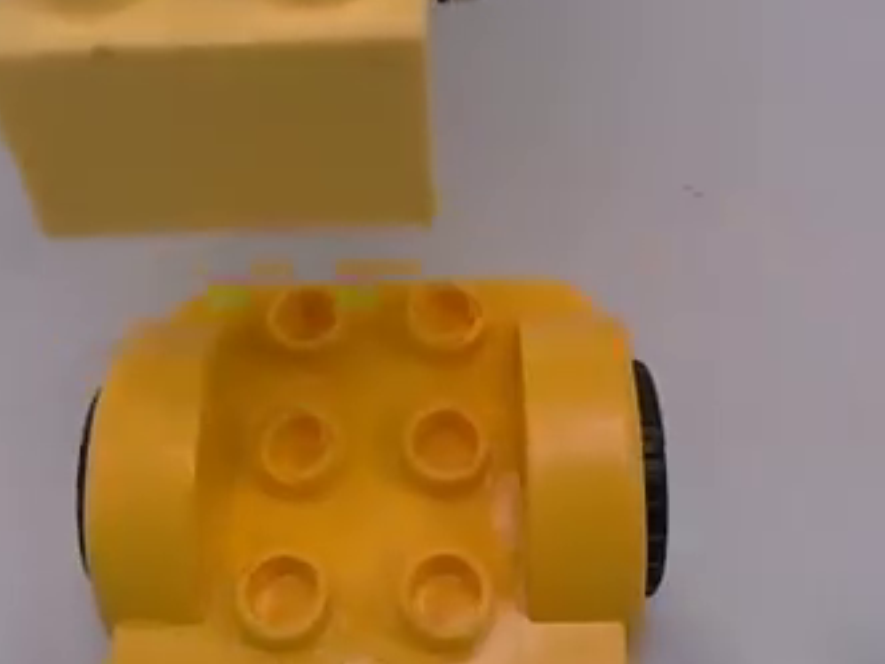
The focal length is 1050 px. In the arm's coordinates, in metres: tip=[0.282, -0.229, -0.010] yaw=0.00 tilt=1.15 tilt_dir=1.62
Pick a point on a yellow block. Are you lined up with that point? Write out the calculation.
Yellow block: pixel (203, 25)
Spot straight below the gripper: (456, 644)
Offset right in the image ≈ -0.012 m
Offset up in the image ≈ 0.024 m
Image right, in the arm's axes = (cos(yaw), sin(yaw)) = (cos(0.00), sin(0.00)) = (1.000, 0.000)
Image up, in the arm's axes = (-sin(yaw), cos(yaw)) = (0.000, 1.000)
Move = offset right × image right + offset up × image up = -0.012 × (1.000, 0.000) + 0.024 × (0.000, 1.000) = (-0.012, 0.024) m
Target = tip + move = (0.282, -0.229) + (-0.012, 0.024) = (0.270, -0.205) m
Distance to move = √((-0.012)² + 0.024²) = 0.027 m
Lined up (within 0.02 m)? 0.027 ≥ 0.02, so no
